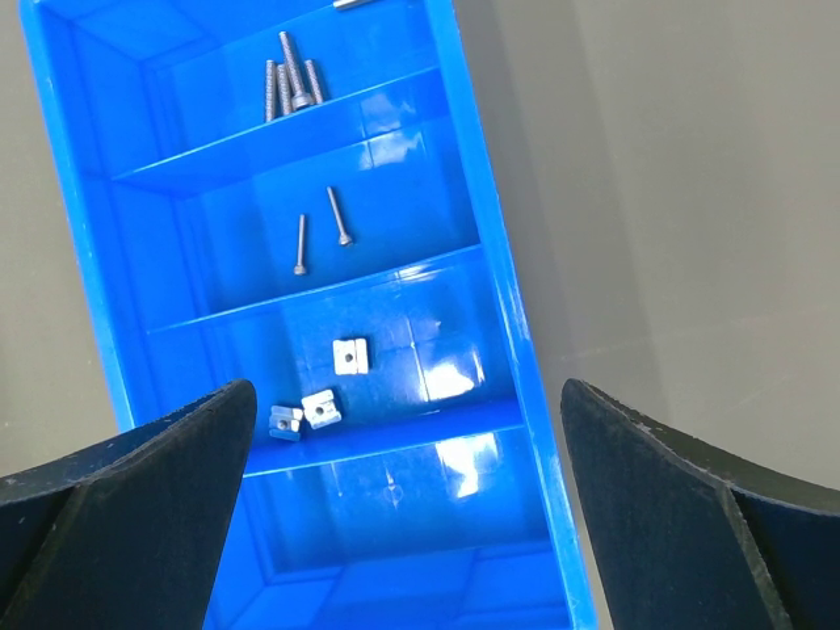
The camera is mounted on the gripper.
From the gripper's fingertips, what is the position of the short screw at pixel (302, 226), in cm? Axes: x right, y down, z forward.
=> (-6.5, -7.5, 15.3)
